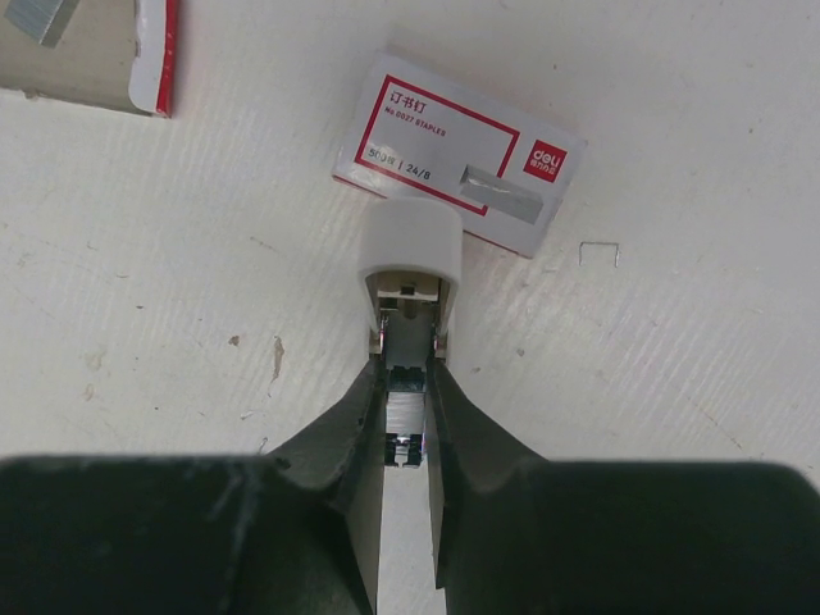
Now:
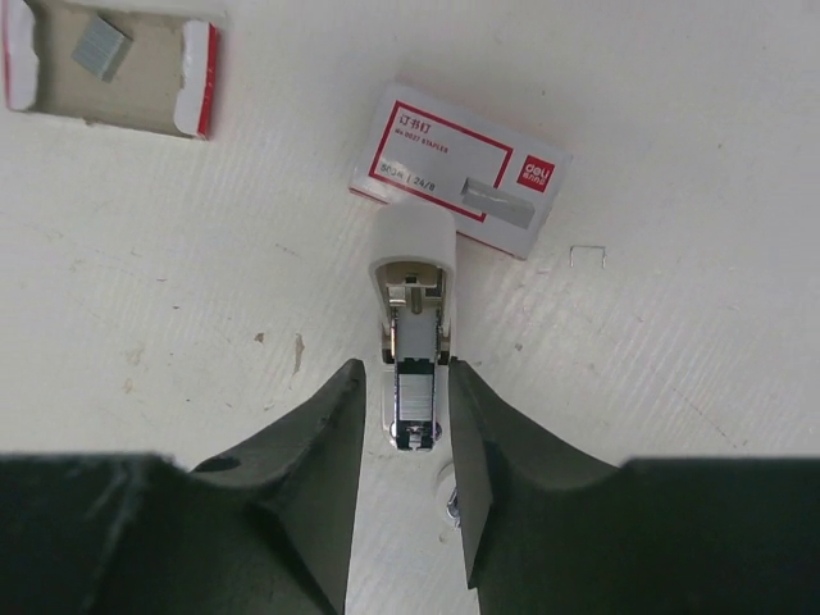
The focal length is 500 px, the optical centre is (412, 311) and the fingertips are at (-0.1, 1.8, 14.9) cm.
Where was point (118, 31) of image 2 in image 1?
out of view
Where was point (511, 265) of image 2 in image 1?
[515, 263]
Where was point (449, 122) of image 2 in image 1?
[446, 100]
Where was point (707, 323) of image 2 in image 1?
[728, 328]
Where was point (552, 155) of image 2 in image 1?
[564, 140]
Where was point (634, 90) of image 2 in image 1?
[658, 65]
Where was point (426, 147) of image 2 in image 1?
[420, 130]
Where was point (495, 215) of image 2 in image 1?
[498, 209]
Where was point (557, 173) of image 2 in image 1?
[569, 161]
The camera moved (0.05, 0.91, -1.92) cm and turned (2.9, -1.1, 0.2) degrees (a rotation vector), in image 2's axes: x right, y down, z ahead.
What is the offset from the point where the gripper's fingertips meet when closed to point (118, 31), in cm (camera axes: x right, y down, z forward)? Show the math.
In image 1: out of view, so can't triangulate
Estimated depth ≈ 17.7 cm
Right of the camera = (x − centre x) × depth ÷ focal length = (118 − 412) × 17.7 ÷ 500 = -10.4 cm
Down from the camera = (y − centre y) × depth ÷ focal length = (31 − 311) × 17.7 ÷ 500 = -9.9 cm
From the fingertips = (right, down, depth) − fingertips = (-10.4, -9.9, 17.7) − (-0.1, 1.8, 14.9) = (-10.3, -11.7, 2.8) cm
Between the fingers? no
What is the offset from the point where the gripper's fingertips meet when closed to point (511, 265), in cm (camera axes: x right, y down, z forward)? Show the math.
In image 1: (515, 263)
Lens distortion: small
Without the rotation = (515, 263) rotated by (-2.9, 1.1, -0.2) degrees = (525, 288)
Disparity in y = 288 − 265 = 23 px
Pixels from centre = 288 − 311 = -23 px
Depth = (focal length × move down − pixels from centre × move ahead) ÷ disparity = (500 × 0.91 − (-23) × (-1.92)) ÷ 23 = (455 − 44.16) ÷ 23 = 410.84 ÷ 23 = 17.9 cm
Right of the camera = (x − centre x) × depth ÷ focal length = (511 − 412) × 17.9 ÷ 500 = 3.5 cm
Down from the camera = (y − centre y) × depth ÷ focal length = (265 − 311) × 17.9 ÷ 500 = -1.6 cm
From the fingertips = (right, down, depth) − fingertips = (3.5, -1.6, 17.9) − (-0.1, 1.8, 14.9) = (3.6, -3.4, 3.0) cm
Between the fingers? no
